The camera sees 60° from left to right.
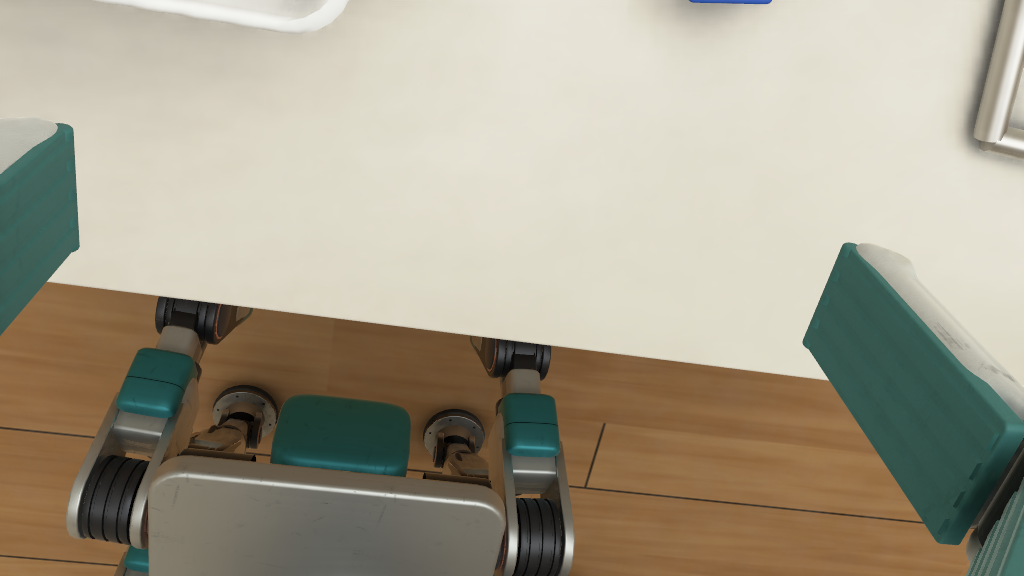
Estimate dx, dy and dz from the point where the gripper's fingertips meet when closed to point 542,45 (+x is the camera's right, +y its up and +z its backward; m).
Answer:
(0.020, 0.085, -0.172)

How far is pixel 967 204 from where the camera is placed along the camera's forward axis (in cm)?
39.0

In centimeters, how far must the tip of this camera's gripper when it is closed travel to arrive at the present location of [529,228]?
21.2

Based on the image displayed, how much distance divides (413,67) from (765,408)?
1.217 m

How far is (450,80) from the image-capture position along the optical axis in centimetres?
34.8

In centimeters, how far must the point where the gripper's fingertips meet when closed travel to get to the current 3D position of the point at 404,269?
22.0

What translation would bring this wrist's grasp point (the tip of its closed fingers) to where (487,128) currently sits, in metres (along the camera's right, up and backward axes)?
(-0.002, 0.055, -0.187)

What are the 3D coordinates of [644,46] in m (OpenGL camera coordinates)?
(0.052, 0.094, -0.346)

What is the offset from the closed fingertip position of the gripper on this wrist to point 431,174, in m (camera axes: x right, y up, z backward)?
(-0.026, 0.038, -0.195)

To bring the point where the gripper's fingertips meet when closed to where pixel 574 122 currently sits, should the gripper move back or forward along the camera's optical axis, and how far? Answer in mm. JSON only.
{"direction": "forward", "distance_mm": 188}

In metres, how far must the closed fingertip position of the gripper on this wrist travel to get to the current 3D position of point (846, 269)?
0.073

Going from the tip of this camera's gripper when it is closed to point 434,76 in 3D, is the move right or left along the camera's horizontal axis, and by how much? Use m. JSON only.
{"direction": "left", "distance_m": 0.023}

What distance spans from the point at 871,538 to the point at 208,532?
126.7 cm

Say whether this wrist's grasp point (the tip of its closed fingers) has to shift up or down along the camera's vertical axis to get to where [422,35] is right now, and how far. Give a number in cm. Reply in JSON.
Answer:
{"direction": "up", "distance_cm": 8.7}

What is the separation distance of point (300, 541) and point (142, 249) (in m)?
0.459

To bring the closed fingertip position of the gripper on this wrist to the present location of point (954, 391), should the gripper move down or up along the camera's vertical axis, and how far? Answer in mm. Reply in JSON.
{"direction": "down", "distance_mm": 25}

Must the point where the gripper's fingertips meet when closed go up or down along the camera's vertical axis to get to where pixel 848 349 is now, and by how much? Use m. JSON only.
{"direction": "down", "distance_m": 0.021}

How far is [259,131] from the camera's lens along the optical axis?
354mm

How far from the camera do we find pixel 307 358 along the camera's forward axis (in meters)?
1.338

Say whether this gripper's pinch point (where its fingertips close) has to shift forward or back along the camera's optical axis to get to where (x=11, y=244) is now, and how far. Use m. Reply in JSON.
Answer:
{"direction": "back", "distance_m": 0.036}
